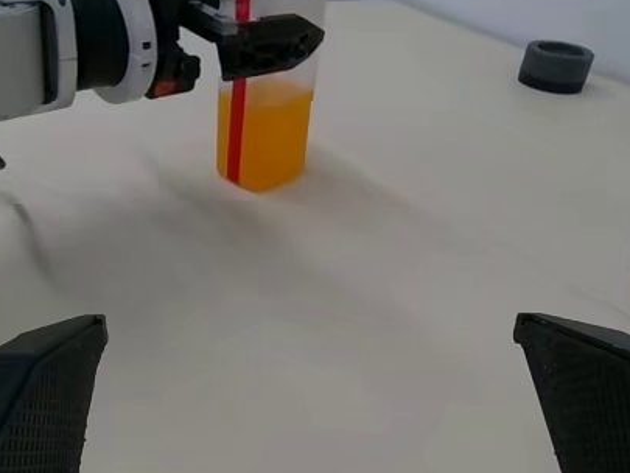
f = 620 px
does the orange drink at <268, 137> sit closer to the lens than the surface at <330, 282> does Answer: nope
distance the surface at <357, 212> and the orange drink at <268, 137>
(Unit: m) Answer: Around 0.075 m.
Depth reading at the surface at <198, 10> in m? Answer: Roughly 0.319 m.
